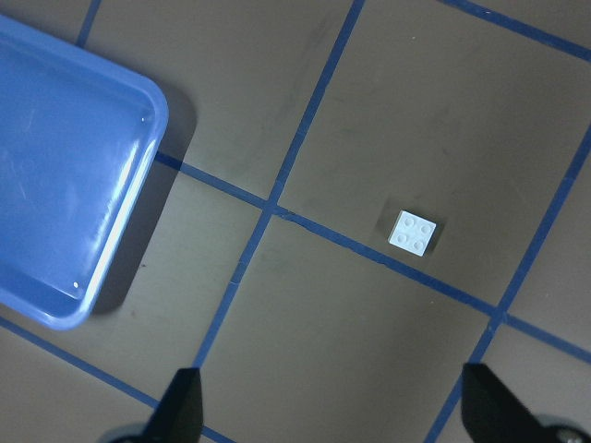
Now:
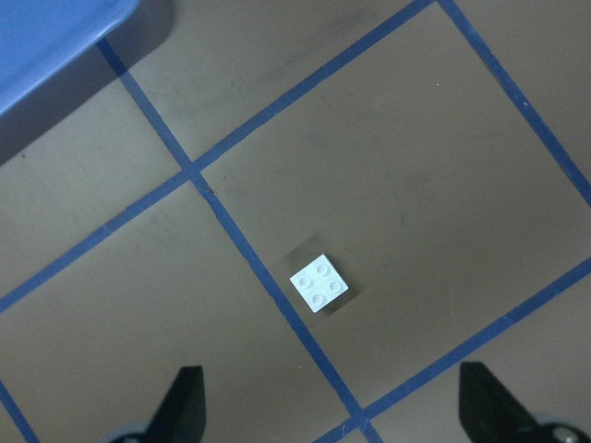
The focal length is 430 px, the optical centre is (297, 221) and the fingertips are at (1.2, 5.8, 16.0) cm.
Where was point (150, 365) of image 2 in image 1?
[321, 362]
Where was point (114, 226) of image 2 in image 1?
[238, 278]
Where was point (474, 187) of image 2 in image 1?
[485, 96]
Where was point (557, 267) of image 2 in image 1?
[582, 117]
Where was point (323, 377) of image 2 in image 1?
[454, 300]
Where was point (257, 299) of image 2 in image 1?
[371, 271]
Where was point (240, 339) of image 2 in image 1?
[376, 306]
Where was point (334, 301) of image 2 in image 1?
[431, 240]
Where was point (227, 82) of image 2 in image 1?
[258, 128]
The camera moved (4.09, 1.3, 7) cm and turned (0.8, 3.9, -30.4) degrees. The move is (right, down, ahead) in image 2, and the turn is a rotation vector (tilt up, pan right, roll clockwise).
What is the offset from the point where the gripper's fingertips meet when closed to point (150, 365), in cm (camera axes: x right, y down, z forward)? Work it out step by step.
Same point in image 1: (321, 362)
Lens distortion: small
Corrected for the turn = (321, 362) rotated by (-0.8, -3.9, 30.4) degrees = (216, 354)
Parallax in x = 216 - 150 = 66 px
Pixels from centre = 216 - 297 = -81 px
Depth = (focal length × move right - pixels from centre × move ahead) / parallax = (430 × 4.09 - (-81) × 7) / 66 = (1758.7 - (-567)) / 66 = 2325.7 / 66 = 35.2 cm
Right of the camera = (x - centre x) × depth / focal length = (150 - 297) × 35.2 / 430 = -12.0 cm
Down from the camera = (y - centre y) × depth / focal length = (365 - 221) × 35.2 / 430 = 11.8 cm
Offset = (right, down, depth) - fingertips = (-12.0, 11.8, 35.2) - (1.2, 5.8, 16.0) = (-13.2, 6.0, 19.2) cm
Would closing now pinch that exact spot? no
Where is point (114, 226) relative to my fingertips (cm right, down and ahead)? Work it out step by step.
Same point in image 1: (238, 278)
Lens distortion: small
Corrected for the turn = (238, 278) rotated by (-0.8, -3.9, 30.4) degrees = (186, 239)
Parallax in x = 186 - 114 = 72 px
Pixels from centre = 186 - 297 = -111 px
Depth = (focal length × move right - pixels from centre × move ahead) / parallax = (430 × 4.09 - (-111) × 7) / 72 = (1758.7 - (-777)) / 72 = 2535.7 / 72 = 35.2 cm
Right of the camera = (x - centre x) × depth / focal length = (114 - 297) × 35.2 / 430 = -15.0 cm
Down from the camera = (y - centre y) × depth / focal length = (226 - 221) × 35.2 / 430 = 0.4 cm
Offset = (right, down, depth) - fingertips = (-15.0, 0.4, 35.2) - (1.2, 5.8, 16.0) = (-16.2, -5.4, 19.2) cm
Would closing now pinch that exact spot? no
